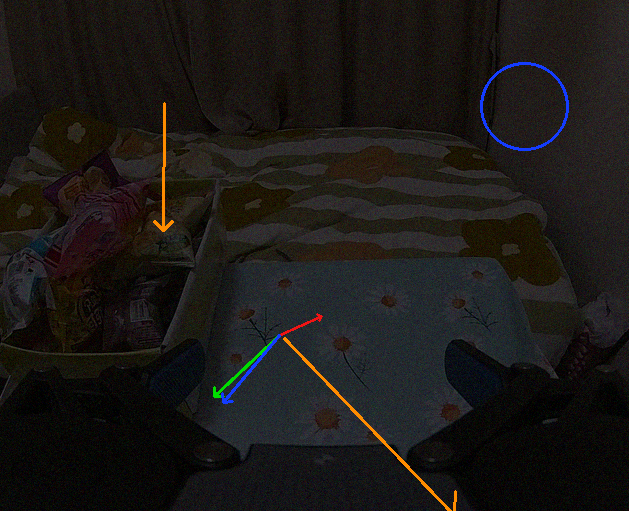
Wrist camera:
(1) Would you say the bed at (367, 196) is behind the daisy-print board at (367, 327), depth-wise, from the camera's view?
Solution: Yes.
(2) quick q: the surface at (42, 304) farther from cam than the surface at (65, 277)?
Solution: No.
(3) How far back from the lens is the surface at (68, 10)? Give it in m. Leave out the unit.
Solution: 1.091
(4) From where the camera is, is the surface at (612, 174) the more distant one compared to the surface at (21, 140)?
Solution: No.
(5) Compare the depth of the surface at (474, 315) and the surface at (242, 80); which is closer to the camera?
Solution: surface at (474, 315)
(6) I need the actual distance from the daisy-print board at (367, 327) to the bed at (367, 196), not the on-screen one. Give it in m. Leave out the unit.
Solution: 0.641
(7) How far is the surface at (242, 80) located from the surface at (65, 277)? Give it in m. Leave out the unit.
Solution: 1.264
